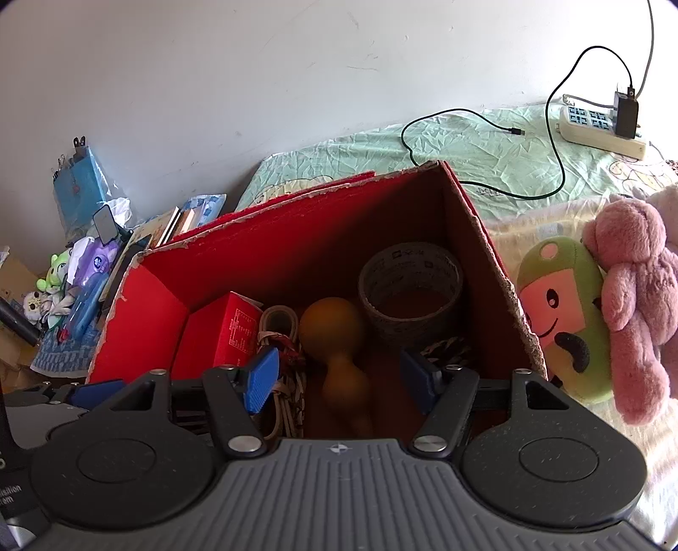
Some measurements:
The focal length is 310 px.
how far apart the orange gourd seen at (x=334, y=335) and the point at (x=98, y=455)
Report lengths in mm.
203 mm or so.
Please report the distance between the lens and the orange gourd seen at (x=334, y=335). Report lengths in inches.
Approximately 9.4 in.
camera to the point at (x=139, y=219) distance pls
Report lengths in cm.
That's 69.6 cm.
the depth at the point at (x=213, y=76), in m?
I'd estimate 0.487 m.
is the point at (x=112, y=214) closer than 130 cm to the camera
Yep
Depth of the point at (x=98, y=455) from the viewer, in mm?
Around 41 mm.
